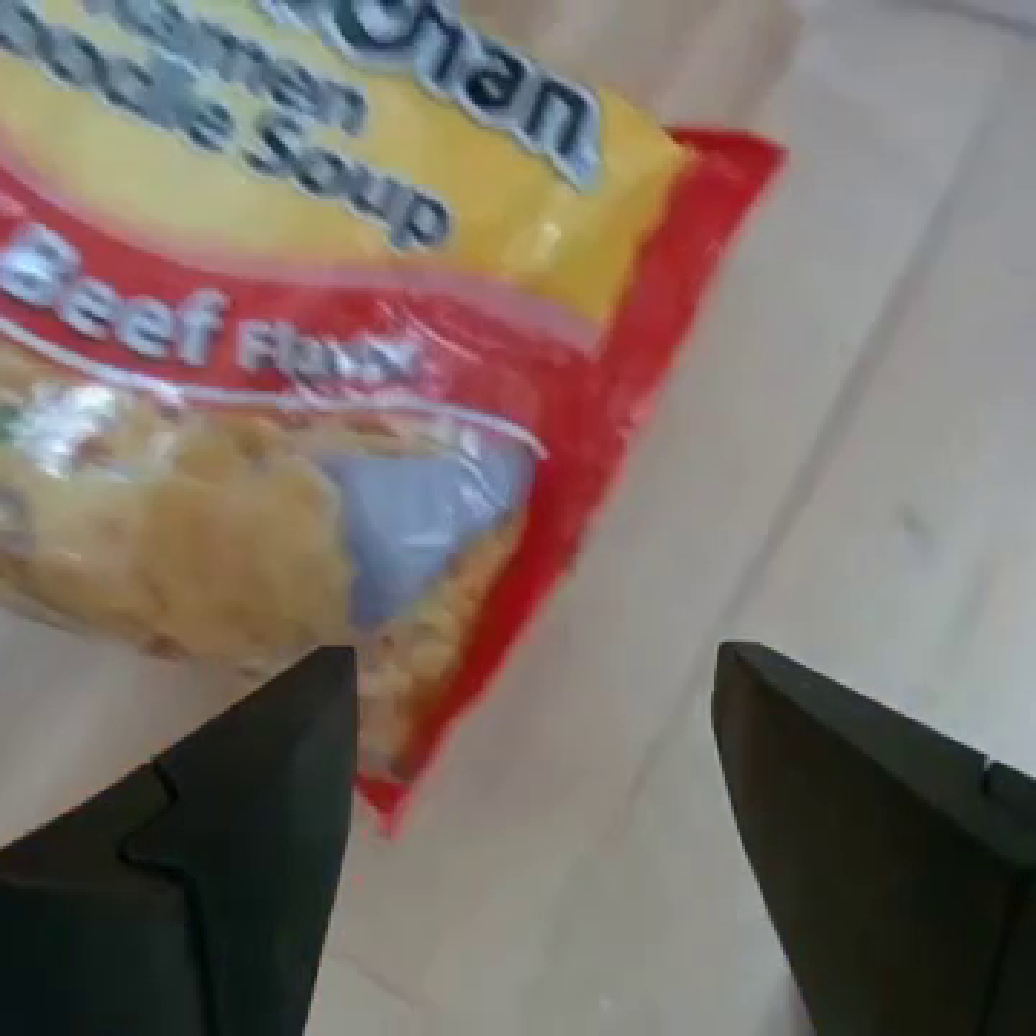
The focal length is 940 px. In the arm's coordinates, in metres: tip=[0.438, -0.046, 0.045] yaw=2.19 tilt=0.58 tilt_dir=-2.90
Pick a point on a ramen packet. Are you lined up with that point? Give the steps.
Ramen packet: at (145, 312)
Spot straight below the gripper: (488, 692)
Error right in the picture ≈ -0.049 m
Error up in the picture ≈ 0.046 m
Picture right, in the arm's axes = (cos(yaw), sin(yaw)) = (cos(2.19), sin(2.19)) = (-0.580, 0.814)
Picture up, in the arm's axes = (-sin(yaw), cos(yaw)) = (-0.814, -0.580)
Move = error right · picture right + error up · picture up = -0.049 · (-0.580, 0.814) + 0.046 · (-0.814, -0.580) = (-0.009, -0.067) m
Goal = tip + move = (0.438, -0.046) + (-0.009, -0.067) = (0.429, -0.113) m
Length of the move = √((-0.009)² + (-0.067)²) = 0.068 m
Lined up (within 0.02 m)? 0.068 ≥ 0.02, so no
